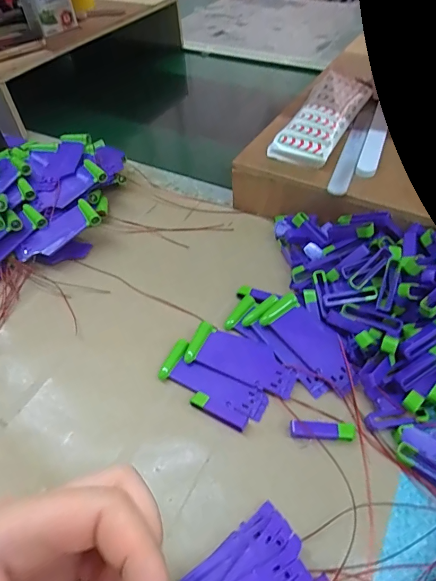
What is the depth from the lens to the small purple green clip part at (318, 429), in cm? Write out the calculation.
Edges: (289, 428), (356, 433)
Real span across the view ≈ 4.8 cm
Apparent span = √((356 − 289)² + (433 − 428)²) = 67 px
Focal length ≈ 390 px
Depth = focal length × real span ÷ apparent span = 390 × 4.8 ÷ 67 = 27.9 cm
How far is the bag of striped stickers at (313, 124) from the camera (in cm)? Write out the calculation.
Edges: (349, 78), (291, 163)
Real span across the view ≈ 11.9 cm
Apparent span = √((349 − 291)² + (163 − 78)²) = 103 px
Depth = focal length × real span ÷ apparent span = 390 × 11.9 ÷ 103 = 45.1 cm
